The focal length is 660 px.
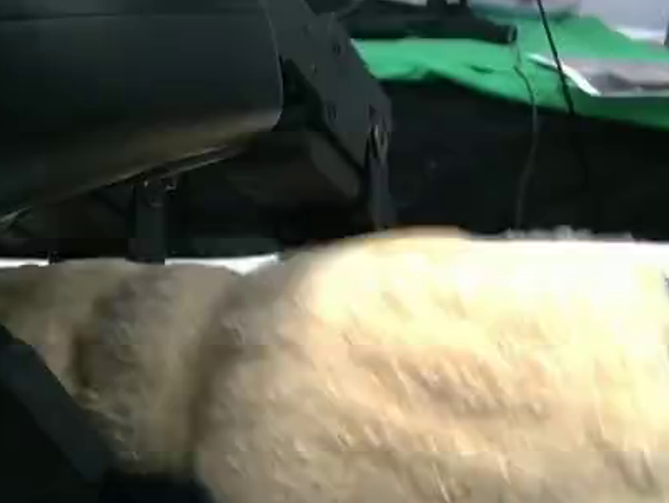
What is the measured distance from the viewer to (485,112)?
78.5 centimetres

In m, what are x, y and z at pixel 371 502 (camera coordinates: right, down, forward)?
(0.005, 0.033, 0.086)

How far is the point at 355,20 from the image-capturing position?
3.230 ft

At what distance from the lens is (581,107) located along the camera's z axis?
0.780 metres

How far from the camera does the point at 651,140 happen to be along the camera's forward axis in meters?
0.810

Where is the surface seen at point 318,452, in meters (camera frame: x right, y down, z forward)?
(-0.002, 0.027, 0.087)

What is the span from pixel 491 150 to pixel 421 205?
104mm

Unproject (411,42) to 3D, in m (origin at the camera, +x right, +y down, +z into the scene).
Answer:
(0.105, -0.288, 0.932)

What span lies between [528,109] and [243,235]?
37.4 cm

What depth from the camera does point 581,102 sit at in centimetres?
77.7

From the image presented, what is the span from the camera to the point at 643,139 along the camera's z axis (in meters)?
0.809

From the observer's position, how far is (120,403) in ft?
0.304

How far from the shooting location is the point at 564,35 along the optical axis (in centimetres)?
120.2

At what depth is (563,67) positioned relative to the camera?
2.771ft
